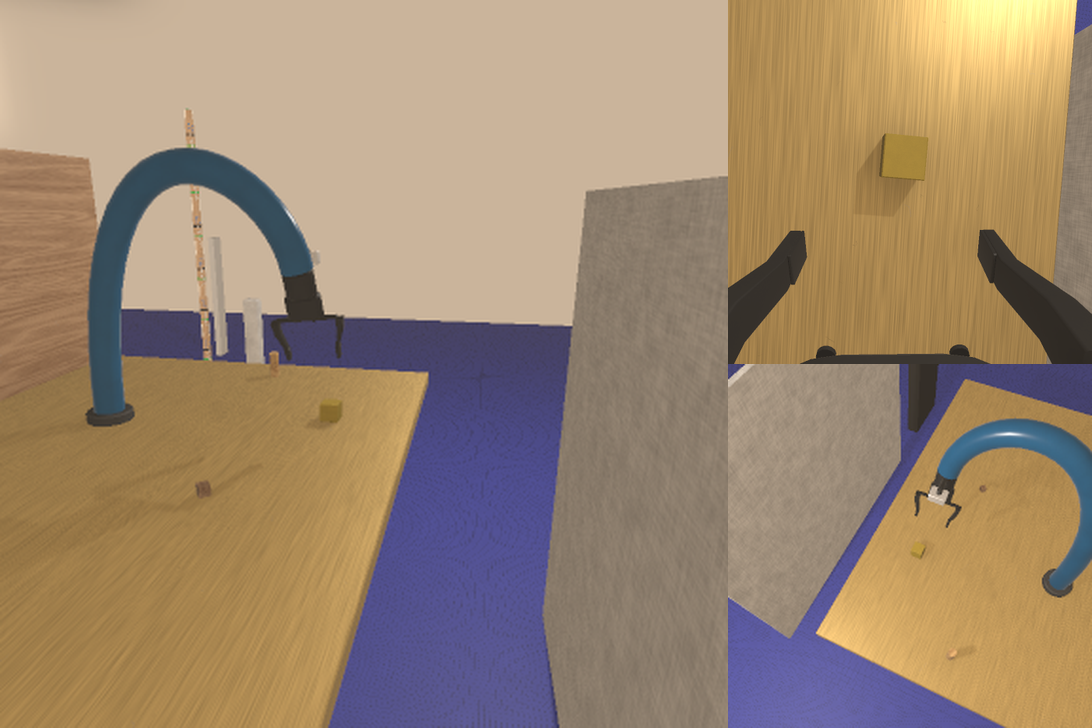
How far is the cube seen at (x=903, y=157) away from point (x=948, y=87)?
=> 0.090 m
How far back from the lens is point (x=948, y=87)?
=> 0.314 m
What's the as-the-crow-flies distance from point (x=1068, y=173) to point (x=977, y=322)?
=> 0.679 m
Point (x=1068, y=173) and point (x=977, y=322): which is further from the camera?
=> Point (x=1068, y=173)
